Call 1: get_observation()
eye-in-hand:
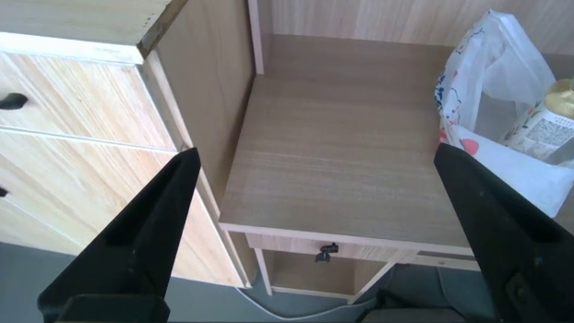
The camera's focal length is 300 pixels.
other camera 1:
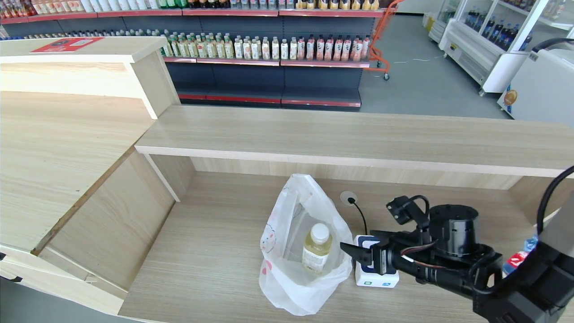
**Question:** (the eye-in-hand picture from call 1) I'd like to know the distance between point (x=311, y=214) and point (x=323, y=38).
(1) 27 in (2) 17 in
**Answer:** (2) 17 in

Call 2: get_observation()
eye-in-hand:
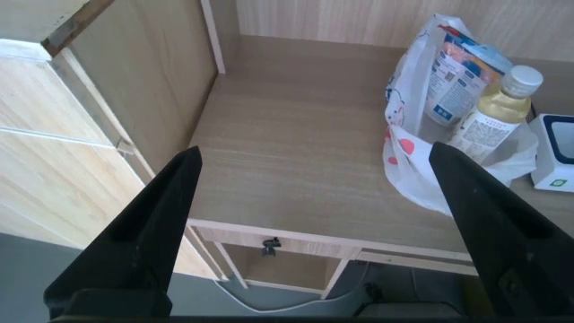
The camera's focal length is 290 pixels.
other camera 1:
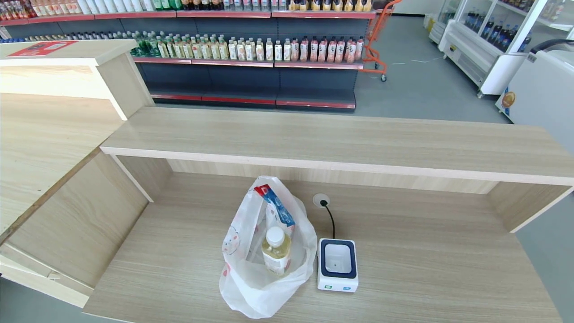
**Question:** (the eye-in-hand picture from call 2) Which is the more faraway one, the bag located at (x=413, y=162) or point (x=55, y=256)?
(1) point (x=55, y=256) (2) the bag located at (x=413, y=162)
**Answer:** (1) point (x=55, y=256)

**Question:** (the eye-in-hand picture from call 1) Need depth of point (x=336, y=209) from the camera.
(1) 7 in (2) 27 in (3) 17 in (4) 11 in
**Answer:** (3) 17 in

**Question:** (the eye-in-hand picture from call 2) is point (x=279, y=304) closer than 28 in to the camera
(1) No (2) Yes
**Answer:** (1) No

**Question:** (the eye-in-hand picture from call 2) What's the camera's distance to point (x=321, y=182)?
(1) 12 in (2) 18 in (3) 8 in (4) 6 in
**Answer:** (2) 18 in

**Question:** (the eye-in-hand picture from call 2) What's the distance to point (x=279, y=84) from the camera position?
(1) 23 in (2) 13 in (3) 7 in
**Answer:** (1) 23 in

